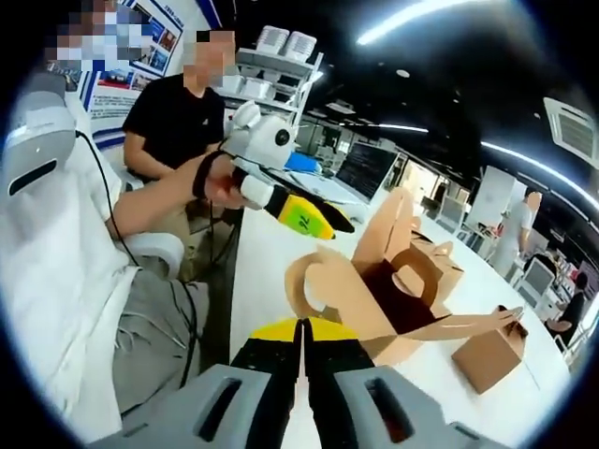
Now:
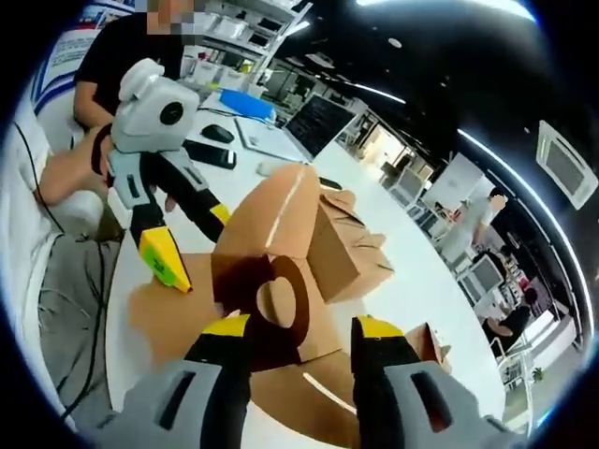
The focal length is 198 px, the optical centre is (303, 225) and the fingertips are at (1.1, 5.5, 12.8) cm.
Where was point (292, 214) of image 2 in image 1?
[400, 225]
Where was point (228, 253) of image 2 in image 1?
[364, 260]
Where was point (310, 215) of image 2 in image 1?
[410, 225]
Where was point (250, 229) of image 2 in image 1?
[377, 238]
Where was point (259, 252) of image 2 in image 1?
[381, 258]
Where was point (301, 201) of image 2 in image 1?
[405, 215]
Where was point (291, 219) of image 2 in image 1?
[400, 229]
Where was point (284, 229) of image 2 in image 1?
[396, 238]
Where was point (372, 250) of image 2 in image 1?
[445, 257]
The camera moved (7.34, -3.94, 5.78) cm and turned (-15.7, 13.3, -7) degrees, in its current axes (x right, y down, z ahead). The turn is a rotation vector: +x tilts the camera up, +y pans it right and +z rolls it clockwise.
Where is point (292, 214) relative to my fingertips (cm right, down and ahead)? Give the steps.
Same point in image 1: (400, 225)
Lens distortion: too large to triangulate
Estimated depth: about 15.9 cm
Right of the camera = (x - centre x) * depth / focal length = (292 - 303) * 15.9 / 198 = -0.9 cm
Down from the camera = (y - centre y) * depth / focal length = (214 - 225) * 15.9 / 198 = -0.9 cm
From the fingertips = (right, down, depth) - fingertips = (-0.9, -0.9, 15.9) - (1.1, 5.5, 12.8) = (-2.0, -6.4, 3.1) cm
If I closed now, would that point be between the fingertips? no
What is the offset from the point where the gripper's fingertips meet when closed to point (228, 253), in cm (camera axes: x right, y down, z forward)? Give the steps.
Same point in image 1: (364, 260)
Lens distortion: too large to triangulate
Estimated depth: about 15.0 cm
Right of the camera: about -6.0 cm
Down from the camera: about 2.3 cm
From the fingertips = (right, down, depth) - fingertips = (-6.0, 2.3, 15.0) - (1.1, 5.5, 12.8) = (-7.1, -3.2, 2.2) cm
If I closed now, would that point be between the fingertips? no
